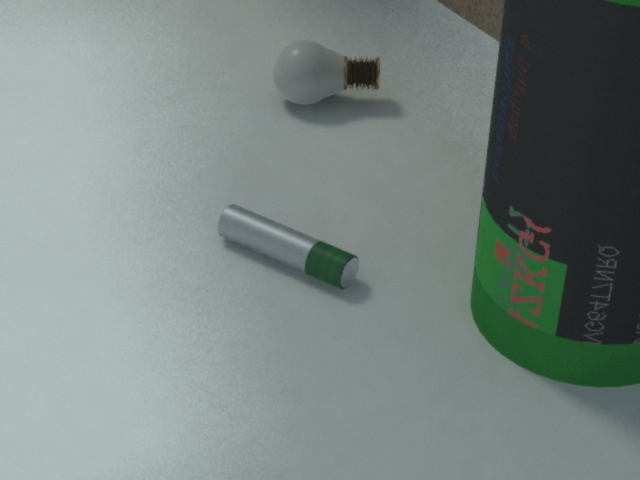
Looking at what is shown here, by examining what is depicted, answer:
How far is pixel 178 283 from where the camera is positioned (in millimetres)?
390

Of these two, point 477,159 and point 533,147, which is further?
point 477,159

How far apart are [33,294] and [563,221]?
15.2 centimetres

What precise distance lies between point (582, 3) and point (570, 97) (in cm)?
2.4

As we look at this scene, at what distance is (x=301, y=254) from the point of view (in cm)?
38.9

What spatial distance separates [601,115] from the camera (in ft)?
1.022

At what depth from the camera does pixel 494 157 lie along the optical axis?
1.136 feet

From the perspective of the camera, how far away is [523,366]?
36.4cm

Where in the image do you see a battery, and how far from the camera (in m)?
[288, 246], 0.391 m

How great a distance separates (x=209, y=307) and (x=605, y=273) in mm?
112

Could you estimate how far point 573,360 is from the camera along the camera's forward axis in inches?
13.97

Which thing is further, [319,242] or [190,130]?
[190,130]

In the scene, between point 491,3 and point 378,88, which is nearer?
point 378,88

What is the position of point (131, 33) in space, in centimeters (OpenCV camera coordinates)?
(-7.1, -7.8, 51.1)

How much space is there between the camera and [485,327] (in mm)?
372

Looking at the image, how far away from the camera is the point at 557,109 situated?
31.7 centimetres

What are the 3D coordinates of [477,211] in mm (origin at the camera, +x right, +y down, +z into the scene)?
(49, -9, 422)

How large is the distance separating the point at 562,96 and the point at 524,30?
1.8 cm
